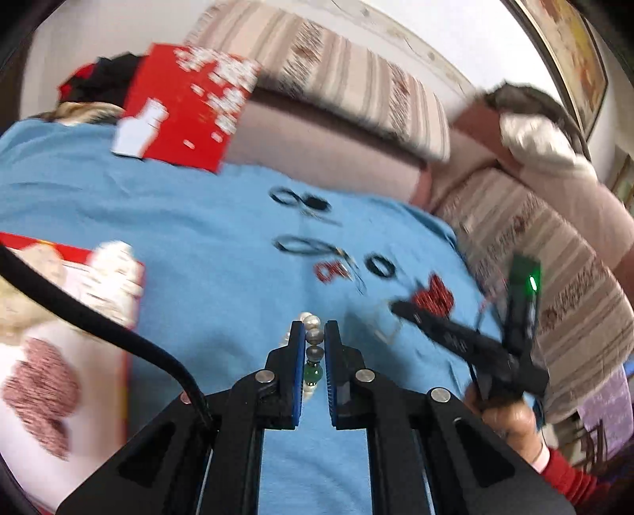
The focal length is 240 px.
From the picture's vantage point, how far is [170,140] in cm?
34.2

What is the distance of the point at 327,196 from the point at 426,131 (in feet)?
1.121

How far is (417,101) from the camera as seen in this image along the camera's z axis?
1.743 ft

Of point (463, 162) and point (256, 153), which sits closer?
point (256, 153)

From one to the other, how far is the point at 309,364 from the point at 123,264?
172 millimetres

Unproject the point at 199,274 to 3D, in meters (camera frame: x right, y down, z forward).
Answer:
(-0.128, 0.011, 0.247)

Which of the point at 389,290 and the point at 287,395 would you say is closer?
the point at 287,395

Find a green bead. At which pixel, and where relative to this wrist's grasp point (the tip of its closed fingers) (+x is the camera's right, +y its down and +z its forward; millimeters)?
[312,374], offset (-1, 25, -7)

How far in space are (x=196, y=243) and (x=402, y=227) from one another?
1.603 feet

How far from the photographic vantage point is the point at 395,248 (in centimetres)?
48.3

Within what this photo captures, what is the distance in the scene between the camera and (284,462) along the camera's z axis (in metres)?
0.152

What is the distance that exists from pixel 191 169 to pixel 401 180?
1.793ft

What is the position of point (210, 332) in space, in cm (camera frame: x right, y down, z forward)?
(-10.0, 6.5, 21.1)

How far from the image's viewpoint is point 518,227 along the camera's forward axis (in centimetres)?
49.3

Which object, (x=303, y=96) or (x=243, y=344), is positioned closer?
(x=243, y=344)

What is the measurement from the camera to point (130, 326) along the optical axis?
152 mm

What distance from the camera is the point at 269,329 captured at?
24.4 centimetres

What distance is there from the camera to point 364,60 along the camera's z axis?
458 mm
